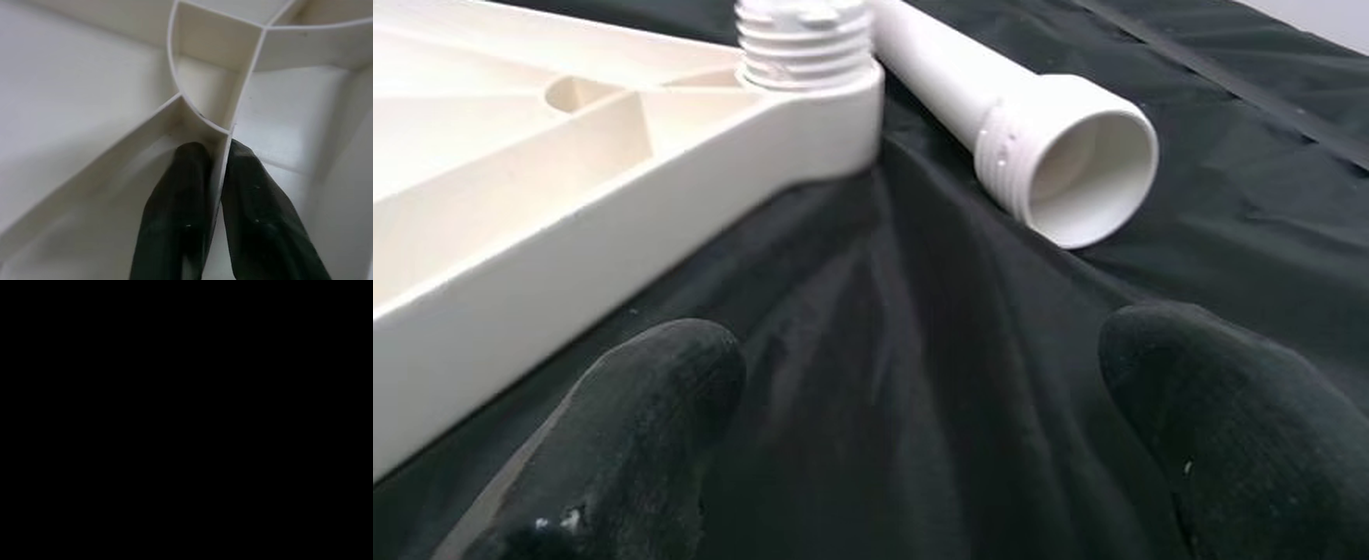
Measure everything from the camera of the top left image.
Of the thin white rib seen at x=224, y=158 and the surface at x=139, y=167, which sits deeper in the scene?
The surface at x=139, y=167, by depth.
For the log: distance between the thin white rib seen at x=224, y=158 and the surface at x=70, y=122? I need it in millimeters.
Best guess: 75 mm.
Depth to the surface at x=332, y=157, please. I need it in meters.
The depth is 0.104 m.
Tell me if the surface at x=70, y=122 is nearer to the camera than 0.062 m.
no
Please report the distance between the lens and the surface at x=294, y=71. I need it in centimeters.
11.2 cm from the camera.
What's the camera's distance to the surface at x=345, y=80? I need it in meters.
0.109 m, roughly.
